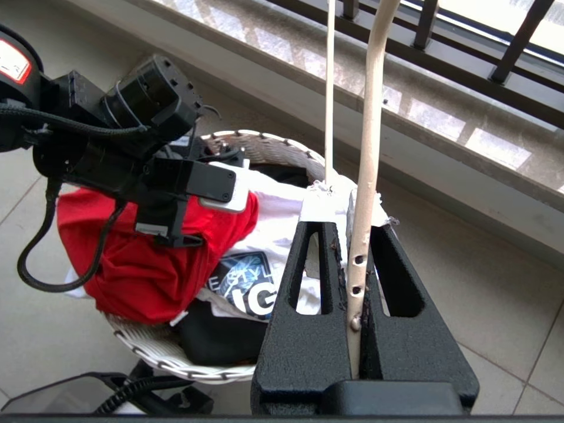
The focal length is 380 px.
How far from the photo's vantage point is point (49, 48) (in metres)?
1.14

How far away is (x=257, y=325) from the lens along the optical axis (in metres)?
0.49

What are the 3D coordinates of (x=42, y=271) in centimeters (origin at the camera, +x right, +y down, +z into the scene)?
(-55.7, 14.0, 92.8)

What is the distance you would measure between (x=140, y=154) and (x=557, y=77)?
1.855ft

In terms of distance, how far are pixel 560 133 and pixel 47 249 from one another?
1.07 metres

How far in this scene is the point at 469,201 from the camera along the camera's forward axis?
711mm

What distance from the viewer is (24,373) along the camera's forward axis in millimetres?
861

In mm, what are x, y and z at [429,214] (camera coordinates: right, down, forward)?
(319, 6, 810)

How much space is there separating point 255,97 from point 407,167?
15.04 inches

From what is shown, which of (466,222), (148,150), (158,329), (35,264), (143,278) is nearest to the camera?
(148,150)

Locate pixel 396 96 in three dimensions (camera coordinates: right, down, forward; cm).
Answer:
(18.5, -18.6, 60.7)

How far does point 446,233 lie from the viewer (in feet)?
2.59

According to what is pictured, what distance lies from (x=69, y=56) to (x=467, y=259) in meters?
1.17

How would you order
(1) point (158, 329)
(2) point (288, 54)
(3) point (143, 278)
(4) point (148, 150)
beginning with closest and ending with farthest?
(4) point (148, 150)
(3) point (143, 278)
(1) point (158, 329)
(2) point (288, 54)

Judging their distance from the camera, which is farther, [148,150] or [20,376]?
[20,376]

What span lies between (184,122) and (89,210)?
0.869ft

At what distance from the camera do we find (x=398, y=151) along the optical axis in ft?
2.36

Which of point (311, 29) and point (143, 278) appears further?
point (311, 29)

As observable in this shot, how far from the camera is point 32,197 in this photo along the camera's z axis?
0.99m

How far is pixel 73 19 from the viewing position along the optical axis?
115.2cm

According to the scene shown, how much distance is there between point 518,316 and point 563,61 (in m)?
0.47

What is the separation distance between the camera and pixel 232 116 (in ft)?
3.18

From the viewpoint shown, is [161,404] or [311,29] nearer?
[161,404]
